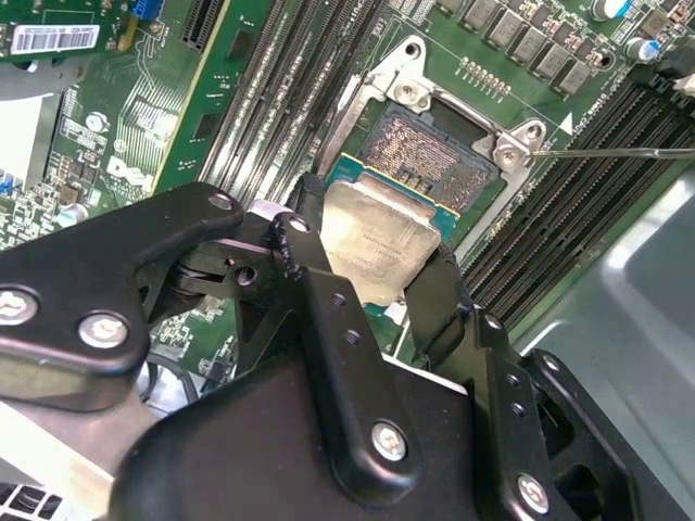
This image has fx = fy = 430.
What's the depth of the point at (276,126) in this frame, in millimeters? Roughly 165 millimeters.
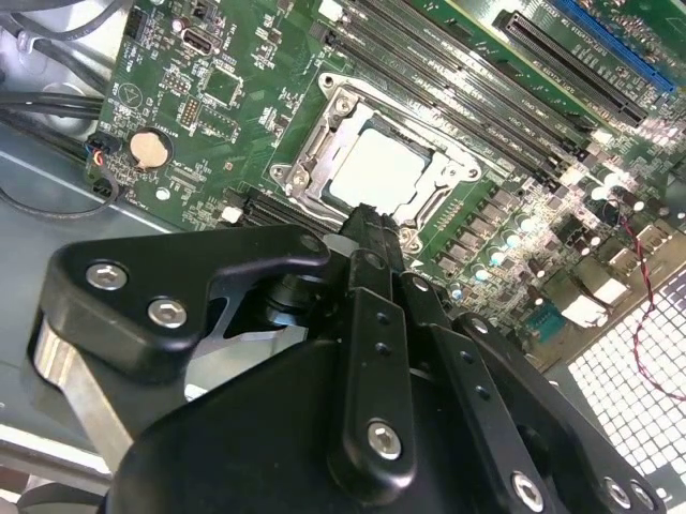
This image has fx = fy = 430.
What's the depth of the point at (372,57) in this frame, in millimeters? Roughly 207 millimeters.
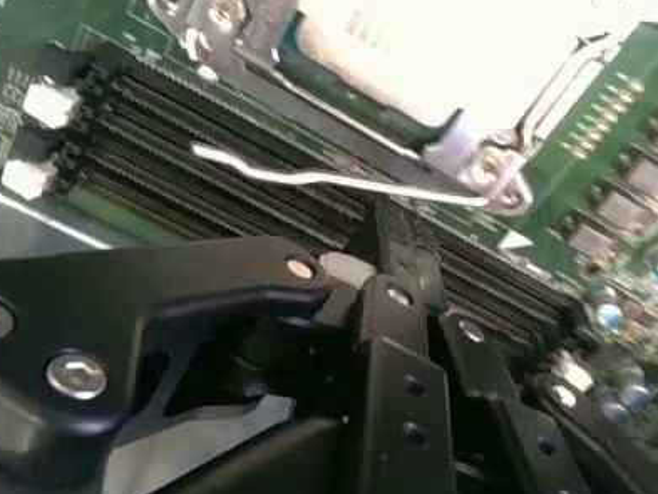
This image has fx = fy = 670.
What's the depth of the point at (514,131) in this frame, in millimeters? Roughly 157 millimeters.
